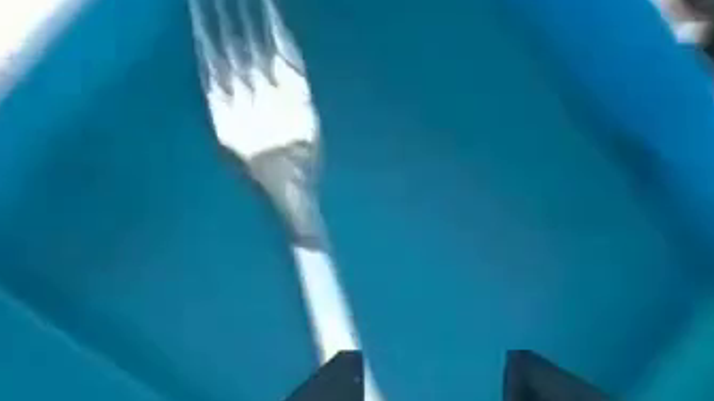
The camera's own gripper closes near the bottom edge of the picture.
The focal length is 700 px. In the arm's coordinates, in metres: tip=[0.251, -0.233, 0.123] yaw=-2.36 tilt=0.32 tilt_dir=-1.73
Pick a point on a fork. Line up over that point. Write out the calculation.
Fork: at (252, 77)
Spot straight below the gripper: (309, 262)
Offset right in the picture ≈ -0.019 m
Offset up in the picture ≈ 0.061 m
Picture right, in the arm's axes = (cos(yaw), sin(yaw)) = (cos(-2.36), sin(-2.36)) = (-0.710, -0.704)
Picture up, in the arm's axes = (-sin(yaw), cos(yaw)) = (0.704, -0.710)
Move = offset right · picture right + offset up · picture up = -0.019 · (-0.710, -0.704) + 0.061 · (0.704, -0.710) = (0.056, -0.030) m
New position = tip + move = (0.251, -0.233) + (0.056, -0.030) = (0.307, -0.263) m
Length of the move = √(0.056² + (-0.030)²) = 0.064 m
Lined up before moving (within 0.02 m)? 0.064 ≥ 0.02, so no
